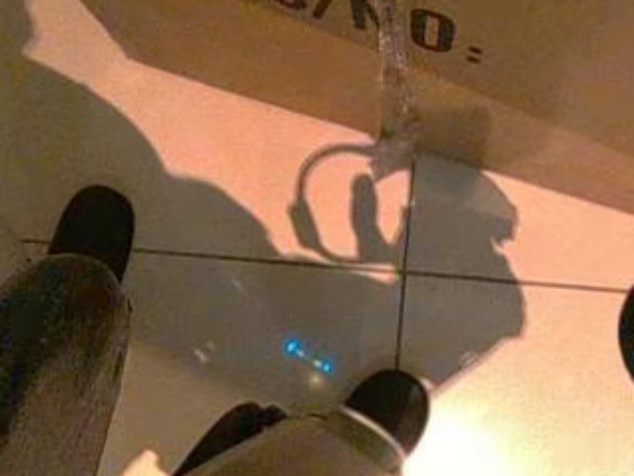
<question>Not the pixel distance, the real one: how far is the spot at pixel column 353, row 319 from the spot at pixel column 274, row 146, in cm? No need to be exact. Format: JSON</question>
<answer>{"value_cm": 15}</answer>
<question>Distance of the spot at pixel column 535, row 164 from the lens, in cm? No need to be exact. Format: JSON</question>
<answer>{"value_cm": 54}</answer>
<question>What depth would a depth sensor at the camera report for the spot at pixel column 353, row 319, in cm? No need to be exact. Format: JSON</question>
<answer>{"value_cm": 61}</answer>
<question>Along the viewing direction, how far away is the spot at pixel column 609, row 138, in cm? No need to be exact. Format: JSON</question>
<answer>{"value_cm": 43}</answer>
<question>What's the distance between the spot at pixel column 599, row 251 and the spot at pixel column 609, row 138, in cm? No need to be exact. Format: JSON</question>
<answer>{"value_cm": 17}</answer>
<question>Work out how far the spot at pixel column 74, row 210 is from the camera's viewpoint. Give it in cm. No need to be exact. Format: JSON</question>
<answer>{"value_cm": 65}</answer>
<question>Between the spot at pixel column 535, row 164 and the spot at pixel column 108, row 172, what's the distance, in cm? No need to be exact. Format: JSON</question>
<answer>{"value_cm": 34}</answer>
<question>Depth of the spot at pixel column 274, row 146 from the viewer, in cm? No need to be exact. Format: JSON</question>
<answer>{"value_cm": 62}</answer>
